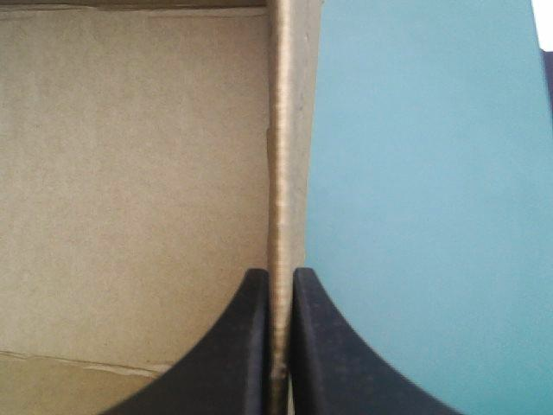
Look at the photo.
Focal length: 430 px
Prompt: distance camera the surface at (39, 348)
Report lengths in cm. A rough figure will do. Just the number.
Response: 22

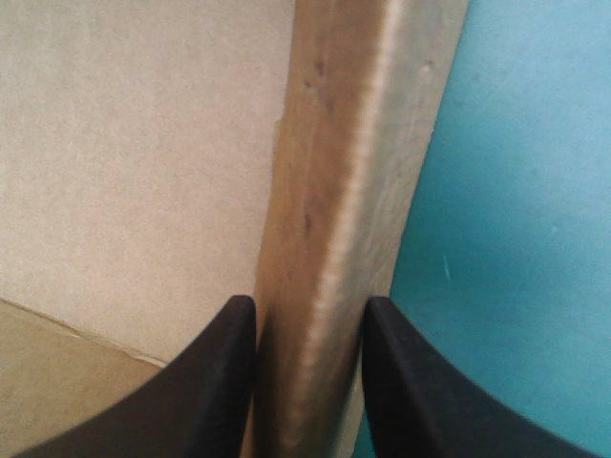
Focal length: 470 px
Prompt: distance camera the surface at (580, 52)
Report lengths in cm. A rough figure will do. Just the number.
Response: 14

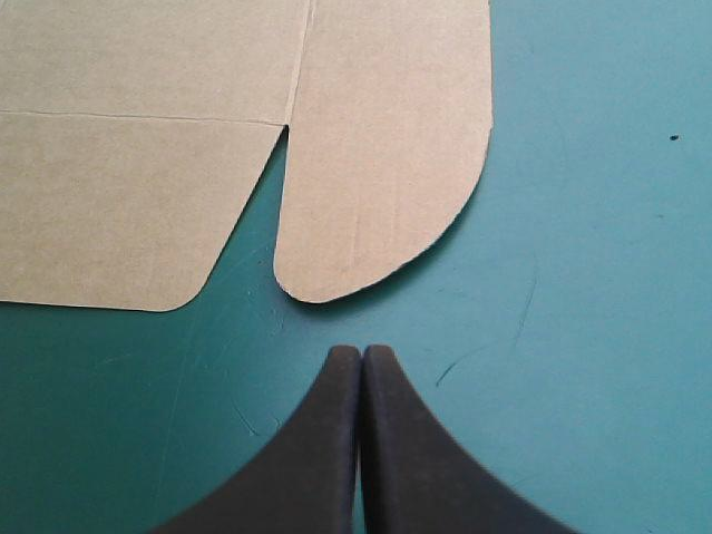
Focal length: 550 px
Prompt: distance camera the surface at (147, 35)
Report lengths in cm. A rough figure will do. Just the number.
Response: 30

